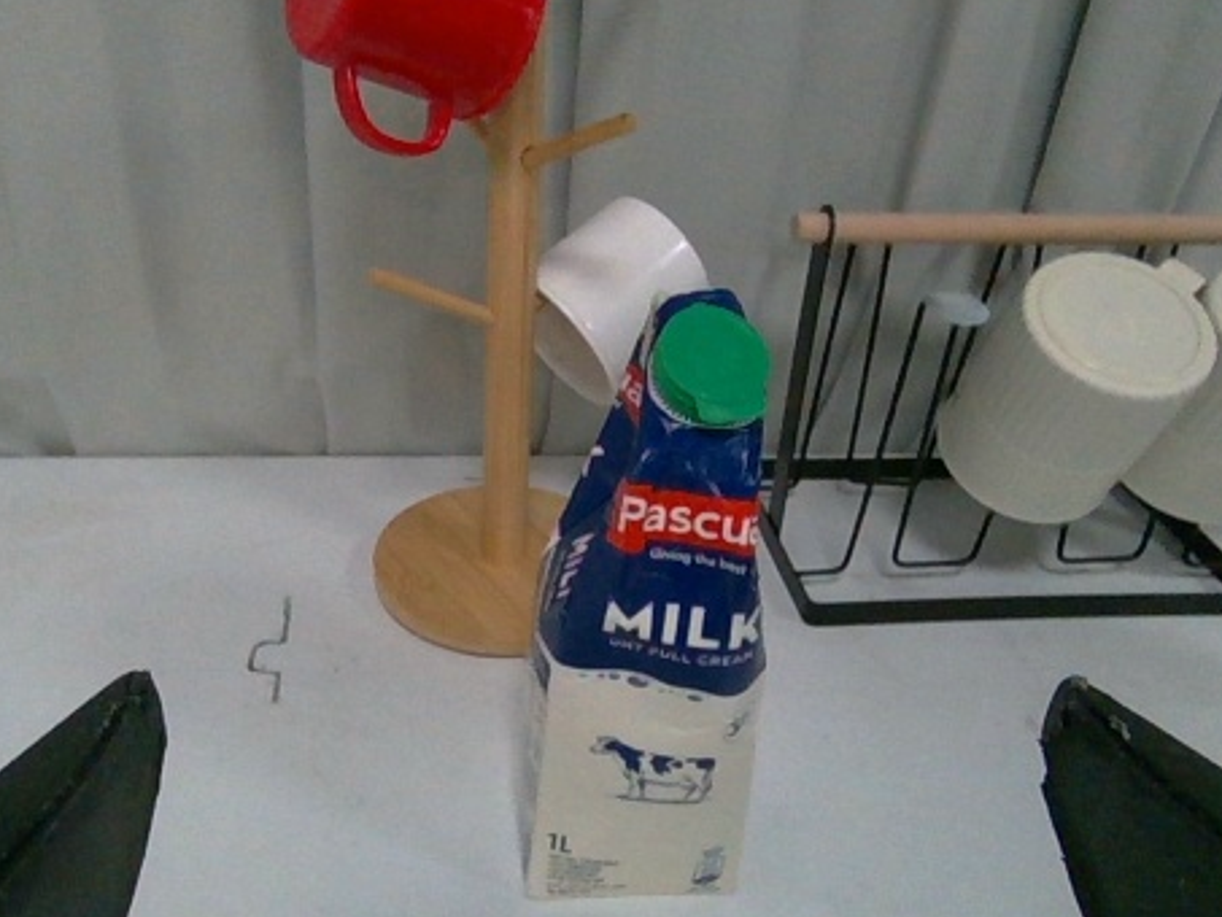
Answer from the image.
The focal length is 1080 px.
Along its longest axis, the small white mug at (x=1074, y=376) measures 0.126 metres.
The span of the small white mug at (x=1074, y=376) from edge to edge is 0.078 metres.
